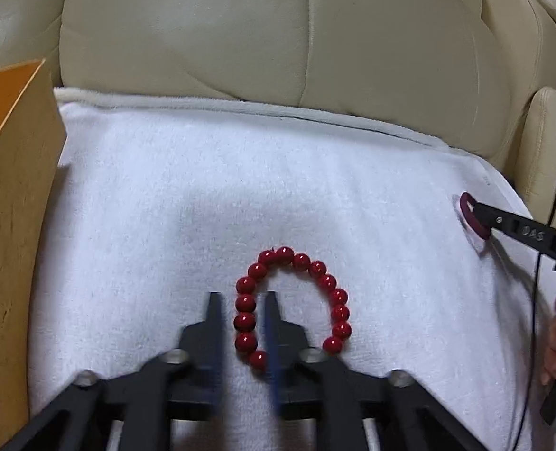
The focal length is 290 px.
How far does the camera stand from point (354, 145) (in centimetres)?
24.9

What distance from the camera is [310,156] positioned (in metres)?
0.217

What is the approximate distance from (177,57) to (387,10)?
0.219 metres

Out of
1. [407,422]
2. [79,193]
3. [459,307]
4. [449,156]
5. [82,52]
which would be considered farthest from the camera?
[449,156]

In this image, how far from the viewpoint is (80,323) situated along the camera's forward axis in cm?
10.1

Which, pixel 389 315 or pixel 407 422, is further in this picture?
pixel 389 315

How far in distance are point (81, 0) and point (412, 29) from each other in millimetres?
343

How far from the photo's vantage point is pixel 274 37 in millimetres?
214

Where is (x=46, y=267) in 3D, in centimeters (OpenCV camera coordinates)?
(-11.3, 2.1, 11.0)

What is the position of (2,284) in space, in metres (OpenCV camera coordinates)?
(-0.106, 0.024, 0.073)

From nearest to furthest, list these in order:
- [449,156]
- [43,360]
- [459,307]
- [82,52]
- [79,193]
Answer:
1. [43,360]
2. [79,193]
3. [459,307]
4. [82,52]
5. [449,156]

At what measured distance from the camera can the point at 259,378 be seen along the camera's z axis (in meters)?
0.111

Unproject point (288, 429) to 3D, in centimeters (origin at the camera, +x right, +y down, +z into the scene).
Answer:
(0.7, 8.5, 10.0)

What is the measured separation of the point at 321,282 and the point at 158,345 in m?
0.084

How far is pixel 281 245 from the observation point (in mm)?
156

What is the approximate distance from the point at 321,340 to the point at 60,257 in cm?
13.5

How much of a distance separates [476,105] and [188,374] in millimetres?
447

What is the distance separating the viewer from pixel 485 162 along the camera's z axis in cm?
37.7

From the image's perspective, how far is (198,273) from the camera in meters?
0.133

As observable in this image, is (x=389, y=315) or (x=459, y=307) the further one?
(x=459, y=307)

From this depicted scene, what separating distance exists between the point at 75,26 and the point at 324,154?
26.7 centimetres

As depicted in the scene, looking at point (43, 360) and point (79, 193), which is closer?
point (43, 360)

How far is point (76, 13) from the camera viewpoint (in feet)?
0.571
